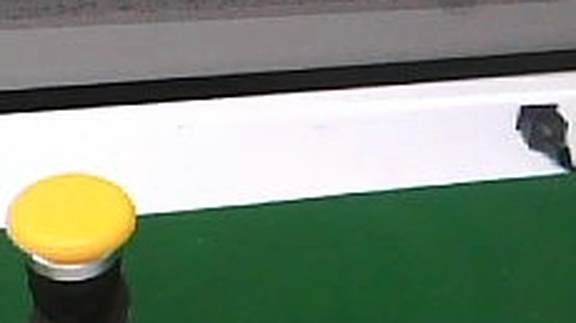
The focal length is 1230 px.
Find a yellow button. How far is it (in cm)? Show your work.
Location: (68, 219)
Opposite edges: (8, 219), (133, 219)
Size in the image = 133 - 8 = 125 px
Real size ≈ 3.6 cm
Distance from the camera = focal length * real size / size in the image = 1230 * 3.6 / 125 = 35.4 cm
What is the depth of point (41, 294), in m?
0.362
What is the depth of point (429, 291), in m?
0.450
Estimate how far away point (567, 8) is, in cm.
67.0
